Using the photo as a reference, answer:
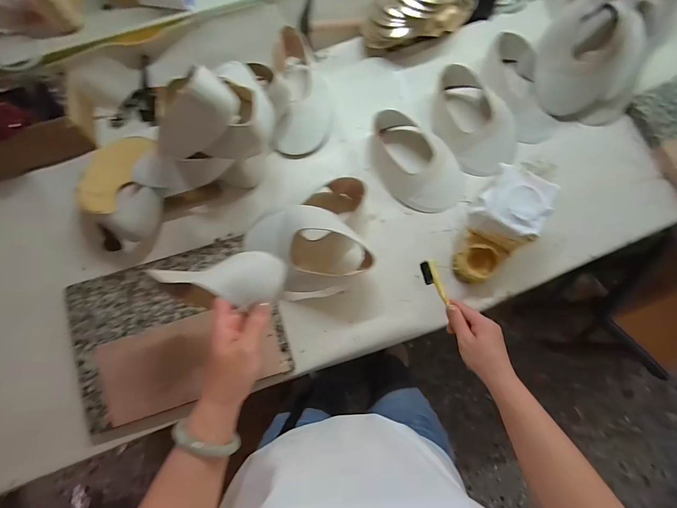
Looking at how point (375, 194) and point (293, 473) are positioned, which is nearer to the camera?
point (293, 473)

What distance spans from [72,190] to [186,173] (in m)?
0.255

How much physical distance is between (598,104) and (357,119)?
52.5cm

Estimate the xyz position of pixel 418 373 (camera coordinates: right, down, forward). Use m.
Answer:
(0.338, 0.505, 1.357)

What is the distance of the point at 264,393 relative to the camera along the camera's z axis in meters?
0.879

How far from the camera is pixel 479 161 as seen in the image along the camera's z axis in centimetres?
72.2

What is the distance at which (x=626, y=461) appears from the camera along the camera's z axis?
4.404 feet

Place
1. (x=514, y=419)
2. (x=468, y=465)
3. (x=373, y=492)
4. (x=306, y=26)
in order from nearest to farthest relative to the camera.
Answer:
(x=373, y=492) < (x=514, y=419) < (x=306, y=26) < (x=468, y=465)

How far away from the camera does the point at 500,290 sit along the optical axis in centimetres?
66.0

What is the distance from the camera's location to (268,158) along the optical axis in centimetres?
70.2

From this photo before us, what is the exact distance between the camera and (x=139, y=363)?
61.0cm

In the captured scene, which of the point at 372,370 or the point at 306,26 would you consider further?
the point at 372,370

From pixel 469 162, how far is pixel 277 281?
0.551 m

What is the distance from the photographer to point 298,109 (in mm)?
714

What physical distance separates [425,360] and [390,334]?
77.7cm

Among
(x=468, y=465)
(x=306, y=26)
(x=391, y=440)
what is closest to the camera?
(x=391, y=440)

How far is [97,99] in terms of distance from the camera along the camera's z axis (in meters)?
0.724

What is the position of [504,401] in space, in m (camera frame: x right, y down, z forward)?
(0.220, 0.195, 0.422)

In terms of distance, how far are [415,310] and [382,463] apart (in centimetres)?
40.6

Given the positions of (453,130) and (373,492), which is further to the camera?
(453,130)

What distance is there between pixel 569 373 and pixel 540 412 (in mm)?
1089

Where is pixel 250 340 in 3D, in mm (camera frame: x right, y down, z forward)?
(-97, 96, 360)

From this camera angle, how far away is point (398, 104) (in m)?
0.756
